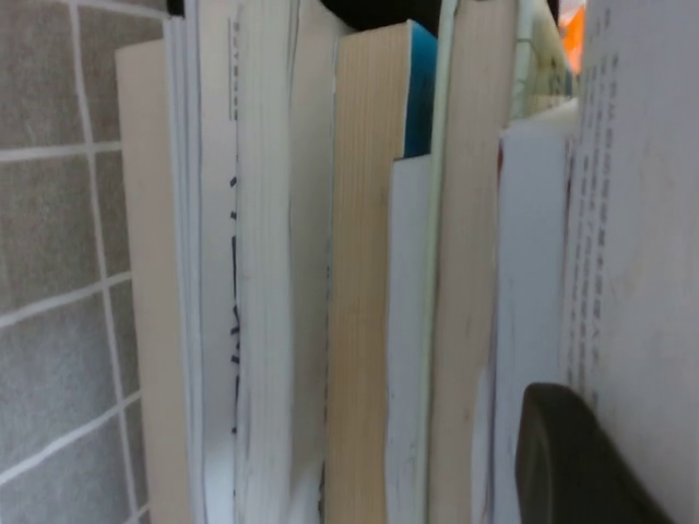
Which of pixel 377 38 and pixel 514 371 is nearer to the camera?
pixel 514 371

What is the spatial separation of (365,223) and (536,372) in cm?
7.7

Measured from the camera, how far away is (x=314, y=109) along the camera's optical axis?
192 millimetres

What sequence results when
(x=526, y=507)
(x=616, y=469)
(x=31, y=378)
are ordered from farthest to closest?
1. (x=31, y=378)
2. (x=526, y=507)
3. (x=616, y=469)

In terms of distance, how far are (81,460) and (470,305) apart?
12.6cm

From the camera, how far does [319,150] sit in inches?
7.75

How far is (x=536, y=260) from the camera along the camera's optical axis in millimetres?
145

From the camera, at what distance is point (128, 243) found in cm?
21.4

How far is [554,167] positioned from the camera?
141 millimetres

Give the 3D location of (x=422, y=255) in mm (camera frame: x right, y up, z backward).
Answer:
(21, 4, -180)

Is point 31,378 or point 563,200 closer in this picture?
point 563,200

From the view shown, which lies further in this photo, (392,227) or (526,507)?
(392,227)

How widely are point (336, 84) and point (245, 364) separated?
89mm

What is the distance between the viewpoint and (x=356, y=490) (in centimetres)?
21.6

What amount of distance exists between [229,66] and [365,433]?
0.118 m

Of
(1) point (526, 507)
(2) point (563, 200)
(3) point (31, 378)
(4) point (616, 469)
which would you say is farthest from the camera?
(3) point (31, 378)

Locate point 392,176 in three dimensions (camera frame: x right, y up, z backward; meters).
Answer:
(0.013, 0.027, -0.188)

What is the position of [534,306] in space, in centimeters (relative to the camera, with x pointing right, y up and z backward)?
(4.2, -0.8, -14.7)

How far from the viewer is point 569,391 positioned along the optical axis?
0.110m

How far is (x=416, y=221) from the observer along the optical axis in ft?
0.594

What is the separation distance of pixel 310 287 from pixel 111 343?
2.62 inches

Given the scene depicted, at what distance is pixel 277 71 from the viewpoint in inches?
6.97

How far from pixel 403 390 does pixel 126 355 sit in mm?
91
